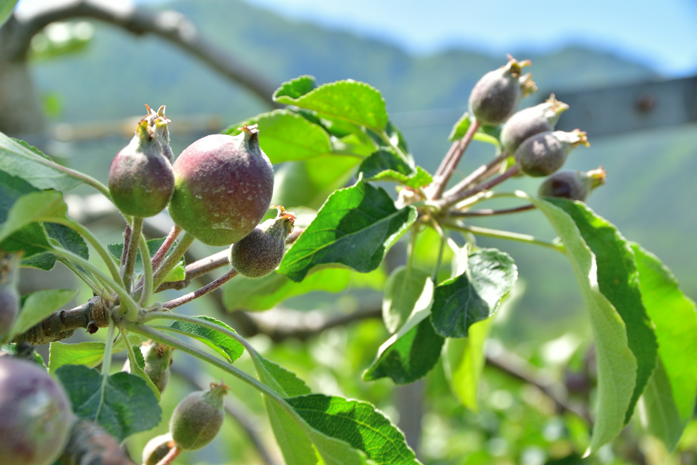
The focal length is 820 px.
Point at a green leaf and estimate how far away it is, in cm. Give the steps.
Position in the image: (603, 330)
Opposite edges: (561, 209), (624, 426)
Size in pixels = sqrt((624 - 561)**2 + (426 - 209)**2) = 226 px
Physical size ~ 5.5 cm
Distance = focal length * physical size / size in pixels = 820 * 5.5 / 226 = 20.0 cm
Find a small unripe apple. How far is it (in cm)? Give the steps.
Position in the image: (222, 187)
Opposite edges: (199, 239), (253, 125)
Size in pixels = sqrt((253 - 199)**2 + (239 - 125)**2) = 126 px
Physical size ~ 2.4 cm
Distance = focal length * physical size / size in pixels = 820 * 2.4 / 126 = 15.6 cm
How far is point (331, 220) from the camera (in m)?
0.194
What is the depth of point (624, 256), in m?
0.208
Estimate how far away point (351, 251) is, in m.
0.197
